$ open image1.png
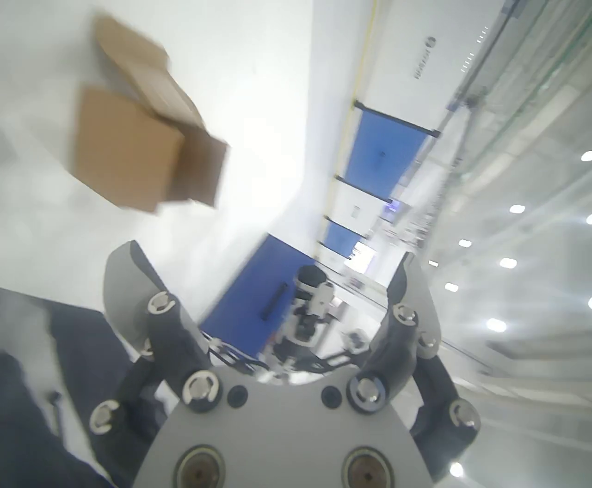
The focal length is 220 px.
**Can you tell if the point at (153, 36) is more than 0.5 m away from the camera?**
no

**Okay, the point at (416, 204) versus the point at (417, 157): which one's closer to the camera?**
the point at (417, 157)

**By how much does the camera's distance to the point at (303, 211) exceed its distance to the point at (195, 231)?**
around 3.20 m

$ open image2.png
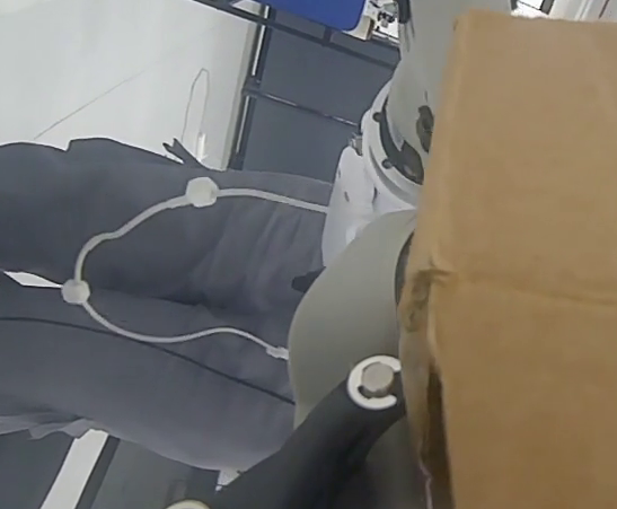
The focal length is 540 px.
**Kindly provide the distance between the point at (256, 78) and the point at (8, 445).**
around 3.63 m

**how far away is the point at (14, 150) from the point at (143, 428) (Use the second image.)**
around 0.45 m

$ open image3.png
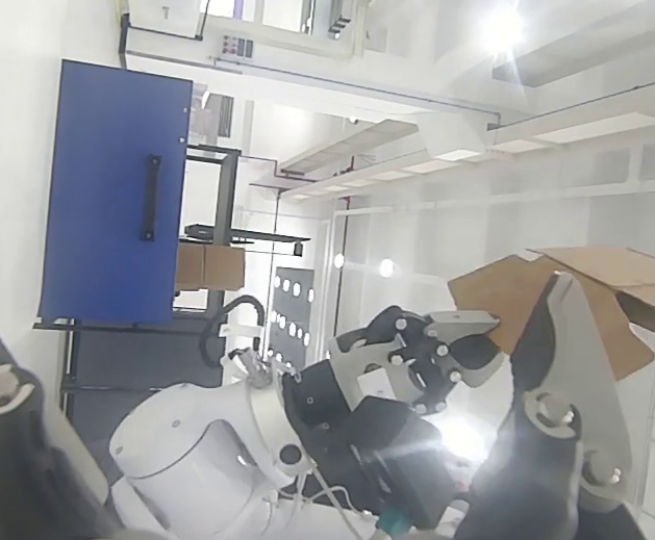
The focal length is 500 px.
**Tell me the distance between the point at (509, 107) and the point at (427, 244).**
around 2.16 m

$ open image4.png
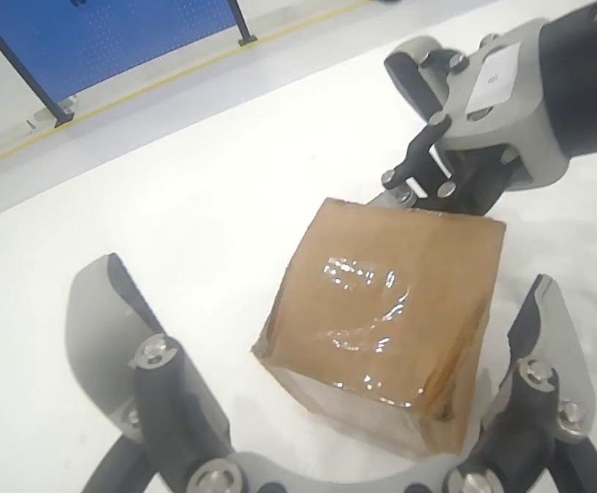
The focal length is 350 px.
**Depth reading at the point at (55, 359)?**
around 0.27 m

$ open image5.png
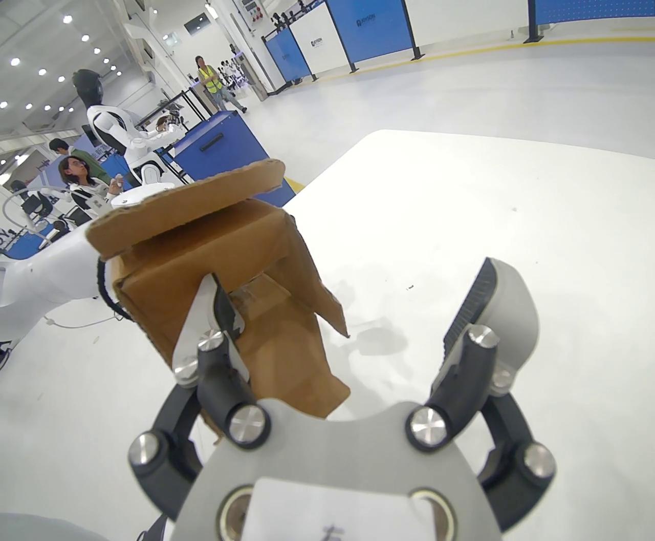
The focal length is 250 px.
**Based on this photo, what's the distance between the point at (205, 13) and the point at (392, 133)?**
around 6.95 m

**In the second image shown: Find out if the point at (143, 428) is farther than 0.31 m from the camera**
yes

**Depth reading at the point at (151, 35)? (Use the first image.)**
around 0.20 m

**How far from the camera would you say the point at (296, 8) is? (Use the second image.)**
around 0.60 m

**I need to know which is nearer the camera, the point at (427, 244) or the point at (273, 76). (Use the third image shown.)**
the point at (273, 76)

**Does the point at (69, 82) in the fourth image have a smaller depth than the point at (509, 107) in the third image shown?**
yes

